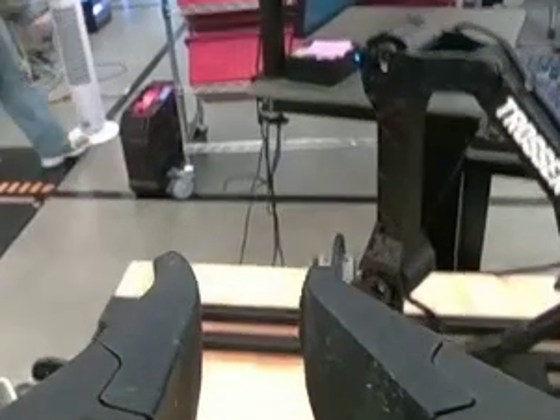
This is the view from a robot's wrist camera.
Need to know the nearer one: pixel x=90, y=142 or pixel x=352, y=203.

Pixel x=352, y=203

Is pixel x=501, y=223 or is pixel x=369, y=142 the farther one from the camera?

Pixel x=369, y=142

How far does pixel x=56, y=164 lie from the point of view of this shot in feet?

About 9.9ft

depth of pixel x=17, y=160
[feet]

About 10.1ft

